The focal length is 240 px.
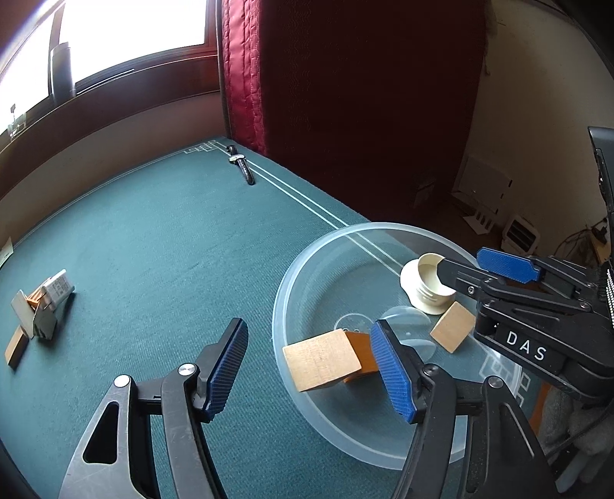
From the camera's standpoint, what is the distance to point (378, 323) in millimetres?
109

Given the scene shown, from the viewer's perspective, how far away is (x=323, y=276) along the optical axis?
21.9cm

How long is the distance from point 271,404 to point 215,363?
0.091 metres

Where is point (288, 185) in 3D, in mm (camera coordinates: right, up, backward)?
(-27, 97, -351)

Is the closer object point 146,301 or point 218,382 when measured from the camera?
point 218,382

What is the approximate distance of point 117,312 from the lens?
0.175 m

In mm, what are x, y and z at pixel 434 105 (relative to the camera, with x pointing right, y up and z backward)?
(531, 611, -753)

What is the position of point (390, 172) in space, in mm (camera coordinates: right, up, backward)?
(285, 267, -752)

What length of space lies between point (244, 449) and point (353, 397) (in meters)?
0.087

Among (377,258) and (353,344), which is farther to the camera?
(377,258)

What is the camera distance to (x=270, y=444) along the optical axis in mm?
117

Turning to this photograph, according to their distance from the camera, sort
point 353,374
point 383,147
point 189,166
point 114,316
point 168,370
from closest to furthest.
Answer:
1. point 353,374
2. point 168,370
3. point 114,316
4. point 189,166
5. point 383,147

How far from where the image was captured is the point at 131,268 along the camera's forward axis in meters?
0.217

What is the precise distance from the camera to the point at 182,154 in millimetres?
451

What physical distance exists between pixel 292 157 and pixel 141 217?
1.023 feet

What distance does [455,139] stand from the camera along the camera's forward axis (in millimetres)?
1136

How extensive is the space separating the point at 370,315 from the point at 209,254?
0.175 metres

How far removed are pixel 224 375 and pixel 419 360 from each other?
0.250 ft

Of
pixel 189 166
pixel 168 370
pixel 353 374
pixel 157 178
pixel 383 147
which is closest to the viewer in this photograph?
pixel 353 374

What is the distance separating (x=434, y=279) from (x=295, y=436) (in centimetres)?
18.5

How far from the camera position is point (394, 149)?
702mm

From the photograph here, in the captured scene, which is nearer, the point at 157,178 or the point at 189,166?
the point at 157,178

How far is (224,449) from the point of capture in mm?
110
